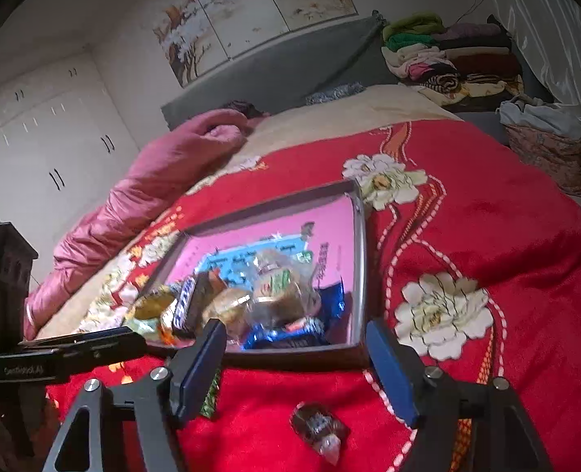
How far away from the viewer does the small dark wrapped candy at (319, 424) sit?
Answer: approx. 11.3 centimetres
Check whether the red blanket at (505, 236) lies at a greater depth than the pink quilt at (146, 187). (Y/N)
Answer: N
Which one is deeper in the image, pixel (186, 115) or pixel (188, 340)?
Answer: pixel (186, 115)
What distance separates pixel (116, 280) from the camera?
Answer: approx. 41.9 centimetres
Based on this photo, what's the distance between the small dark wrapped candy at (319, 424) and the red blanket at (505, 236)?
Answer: approx. 20.7 centimetres
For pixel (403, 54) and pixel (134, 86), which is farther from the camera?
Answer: pixel (134, 86)
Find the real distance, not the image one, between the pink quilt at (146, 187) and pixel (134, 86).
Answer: approx. 242.5 centimetres
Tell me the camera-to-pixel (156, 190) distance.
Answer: approx. 77.8 centimetres
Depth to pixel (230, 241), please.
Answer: approx. 36.5 centimetres
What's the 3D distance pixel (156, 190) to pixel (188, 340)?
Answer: approx. 72.9 centimetres
